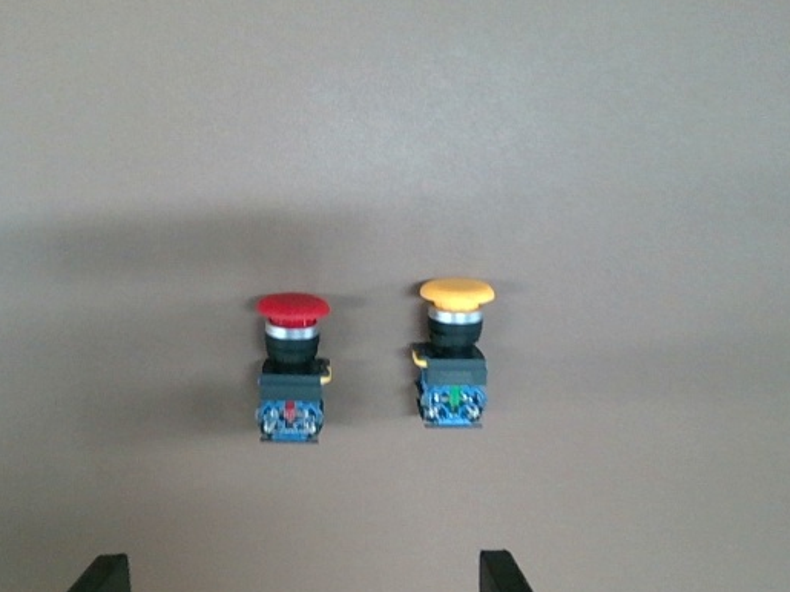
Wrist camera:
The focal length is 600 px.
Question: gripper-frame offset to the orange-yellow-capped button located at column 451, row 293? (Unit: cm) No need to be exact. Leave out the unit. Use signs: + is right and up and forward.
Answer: +7, +7, +15

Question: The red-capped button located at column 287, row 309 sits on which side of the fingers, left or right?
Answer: left

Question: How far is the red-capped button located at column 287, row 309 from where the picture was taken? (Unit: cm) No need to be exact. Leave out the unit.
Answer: 30

